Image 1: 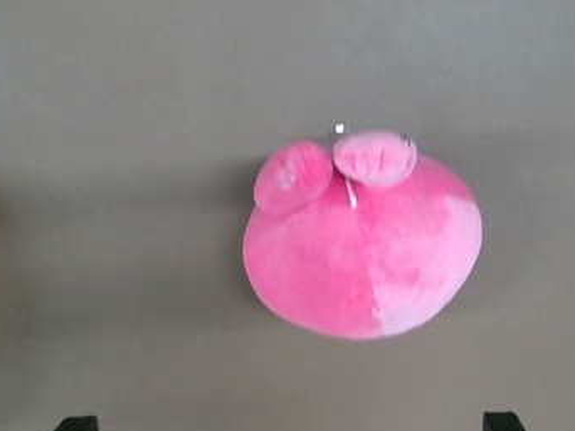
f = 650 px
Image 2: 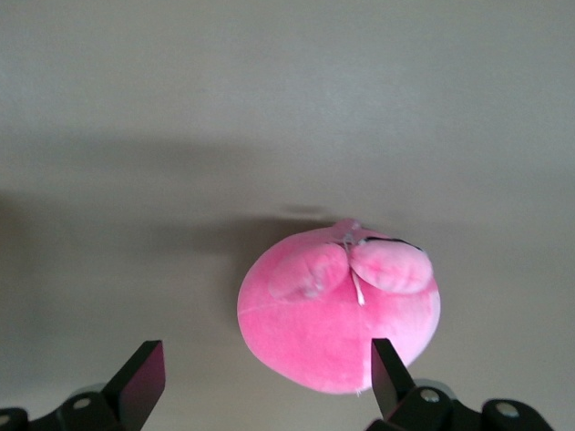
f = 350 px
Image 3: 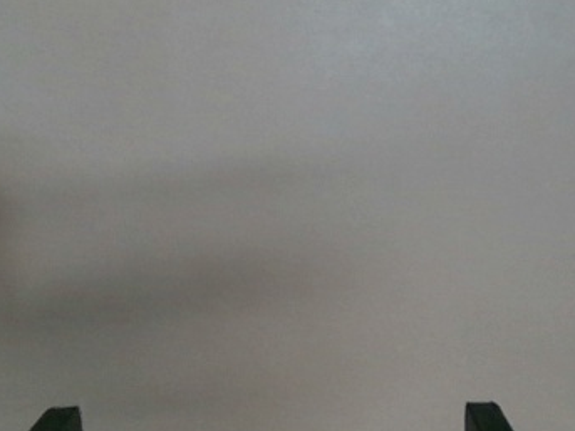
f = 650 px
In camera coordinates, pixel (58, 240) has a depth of 62.6cm.
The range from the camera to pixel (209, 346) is 64.0cm.
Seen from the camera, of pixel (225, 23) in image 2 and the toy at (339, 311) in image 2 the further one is pixel (225, 23) in image 2.
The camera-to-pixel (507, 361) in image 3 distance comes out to 62.8cm.
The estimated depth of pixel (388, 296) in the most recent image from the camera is 62.0cm.
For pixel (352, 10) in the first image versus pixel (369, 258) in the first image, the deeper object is pixel (352, 10) in the first image.
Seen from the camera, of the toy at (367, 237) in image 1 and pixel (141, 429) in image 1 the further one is pixel (141, 429) in image 1.
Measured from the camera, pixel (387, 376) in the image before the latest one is 12.1cm away.
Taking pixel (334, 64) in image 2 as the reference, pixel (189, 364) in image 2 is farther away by 7.3cm.
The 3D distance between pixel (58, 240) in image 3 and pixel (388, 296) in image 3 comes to 31.8cm.
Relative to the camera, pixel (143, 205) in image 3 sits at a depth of 61.4cm.
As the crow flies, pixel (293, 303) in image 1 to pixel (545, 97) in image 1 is 28.8cm.
